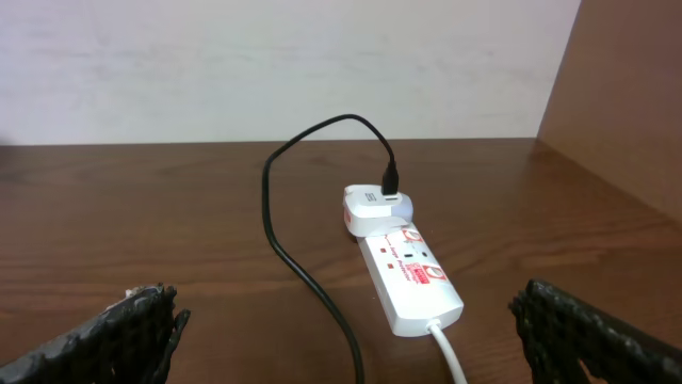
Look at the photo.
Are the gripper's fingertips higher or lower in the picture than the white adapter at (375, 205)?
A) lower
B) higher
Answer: A)
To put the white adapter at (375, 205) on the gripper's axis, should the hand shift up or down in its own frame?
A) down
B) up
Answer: A)
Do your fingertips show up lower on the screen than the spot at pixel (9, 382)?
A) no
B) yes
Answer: A)
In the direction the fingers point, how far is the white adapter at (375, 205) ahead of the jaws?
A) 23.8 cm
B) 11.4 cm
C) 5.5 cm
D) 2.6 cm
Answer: A)
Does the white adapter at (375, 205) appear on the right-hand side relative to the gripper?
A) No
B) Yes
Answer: B)
